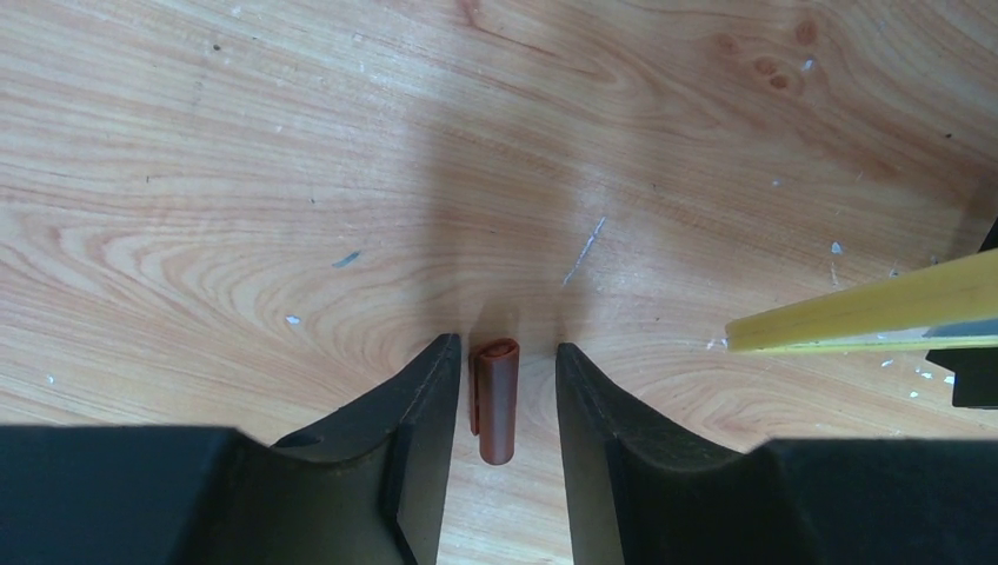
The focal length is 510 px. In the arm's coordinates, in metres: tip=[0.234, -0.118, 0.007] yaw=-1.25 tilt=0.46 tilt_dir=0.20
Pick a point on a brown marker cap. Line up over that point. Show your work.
Brown marker cap: at (493, 359)
Going straight down, the gripper lands at: (505, 350)
Gap right in the picture ≈ -0.004 m
Gap up in the picture ≈ 0.001 m
Picture right, in the arm's axes = (cos(yaw), sin(yaw)) = (cos(-1.25), sin(-1.25)) = (0.315, -0.949)
Picture up, in the arm's axes = (-sin(yaw), cos(yaw)) = (0.949, 0.315)
Move = gap right × picture right + gap up × picture up = -0.004 × (0.315, -0.949) + 0.001 × (0.949, 0.315) = (0.000, 0.004) m
New position = tip + move = (0.234, -0.118) + (0.000, 0.004) = (0.234, -0.114) m
Distance to move = √(0.000² + 0.004²) = 0.004 m
Already lined up (within 0.02 m)? 0.004 < 0.02, so yes
